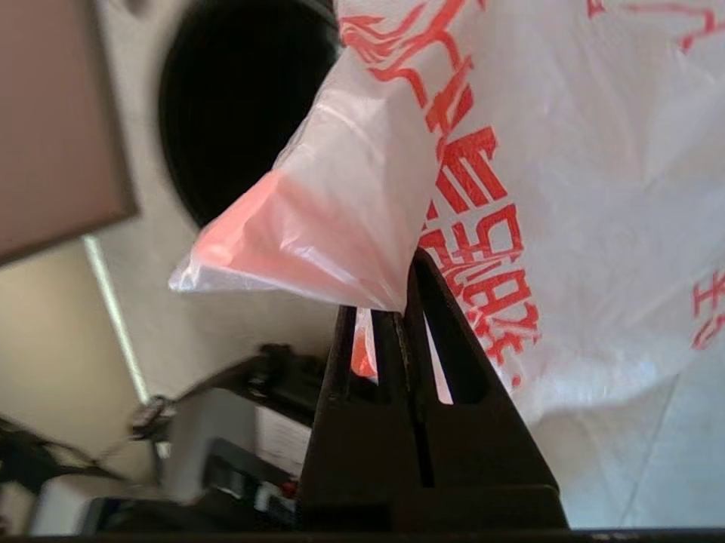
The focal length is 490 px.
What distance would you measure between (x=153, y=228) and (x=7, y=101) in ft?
1.000

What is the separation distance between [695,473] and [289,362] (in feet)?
1.824

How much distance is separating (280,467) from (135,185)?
0.603m

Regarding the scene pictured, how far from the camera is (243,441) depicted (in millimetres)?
595

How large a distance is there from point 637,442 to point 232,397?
0.546 m

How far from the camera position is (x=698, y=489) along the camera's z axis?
0.650 m

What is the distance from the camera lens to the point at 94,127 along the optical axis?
0.829 metres

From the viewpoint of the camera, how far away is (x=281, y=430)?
0.574 m

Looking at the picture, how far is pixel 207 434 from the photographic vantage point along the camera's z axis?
612mm

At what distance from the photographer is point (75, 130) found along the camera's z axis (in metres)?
0.802

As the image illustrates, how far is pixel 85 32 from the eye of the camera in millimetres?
785

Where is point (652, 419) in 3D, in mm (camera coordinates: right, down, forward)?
(384, 197, 648)

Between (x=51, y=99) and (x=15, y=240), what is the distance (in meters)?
0.233

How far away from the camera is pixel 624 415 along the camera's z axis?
66.2 cm

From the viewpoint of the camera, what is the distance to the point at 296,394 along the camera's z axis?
1.977 ft

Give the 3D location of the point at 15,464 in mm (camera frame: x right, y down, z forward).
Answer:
(-389, 217, 530)

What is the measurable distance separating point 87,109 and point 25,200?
187 mm

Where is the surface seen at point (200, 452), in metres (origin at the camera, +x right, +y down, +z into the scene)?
(-0.209, 0.232, 0.617)
